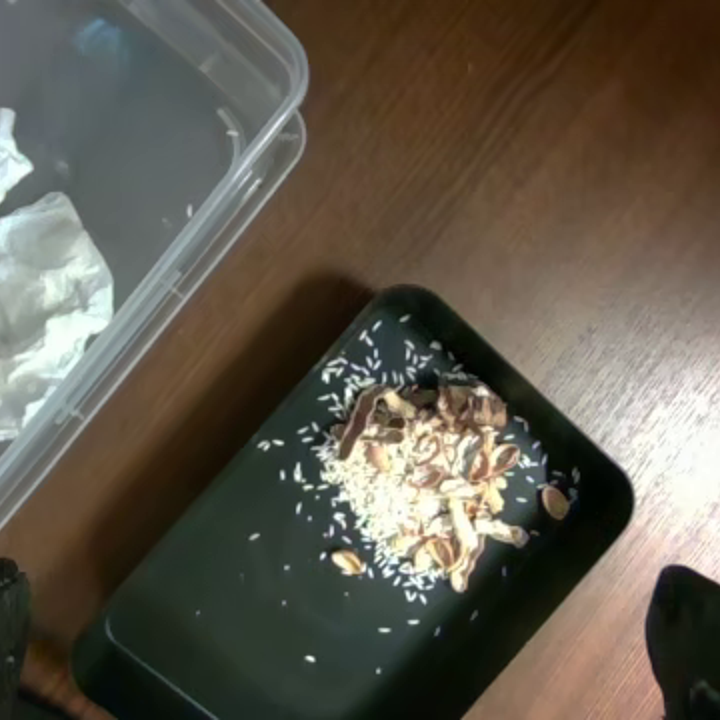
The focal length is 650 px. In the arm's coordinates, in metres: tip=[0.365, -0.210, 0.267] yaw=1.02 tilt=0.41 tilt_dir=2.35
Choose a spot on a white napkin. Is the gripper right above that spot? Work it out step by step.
White napkin: pixel (1, 283)
Going straight down, the gripper lands at: (286, 406)
Gap right in the image ~ -0.144 m
Gap up in the image ~ 0.064 m
Image right, in the arm's axes = (cos(yaw), sin(yaw)) = (cos(1.02), sin(1.02)) = (0.523, 0.852)
Image up, in the arm's axes = (-sin(yaw), cos(yaw)) = (-0.852, 0.523)
Move = gap right * image right + gap up * image up = -0.144 * (0.523, 0.852) + 0.064 * (-0.852, 0.523) = (-0.130, -0.089) m
New position = tip + move = (0.365, -0.210) + (-0.130, -0.089) = (0.235, -0.299) m
Distance to move = sqrt((-0.130)**2 + (-0.089)**2) = 0.158 m
Lined up (within 0.02 m)? 0.158 >= 0.02, so no
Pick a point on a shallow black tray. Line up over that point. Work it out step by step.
Shallow black tray: pixel (235, 603)
Going straight down, the gripper lands at: (286, 406)
Gap right in the image ~ -0.029 m
Gap up in the image ~ -0.114 m
Image right, in the arm's axes = (cos(yaw), sin(yaw)) = (cos(1.02), sin(1.02)) = (0.523, 0.852)
Image up, in the arm's axes = (-sin(yaw), cos(yaw)) = (-0.852, 0.523)
Move = gap right * image right + gap up * image up = -0.029 * (0.523, 0.852) + (-0.114) * (-0.852, 0.523) = (0.082, -0.084) m
New position = tip + move = (0.365, -0.210) + (0.082, -0.084) = (0.447, -0.294) m
Distance to move = sqrt(0.082**2 + (-0.084)**2) = 0.117 m
Lined up before the move (within 0.02 m)? 0.117 >= 0.02, so no
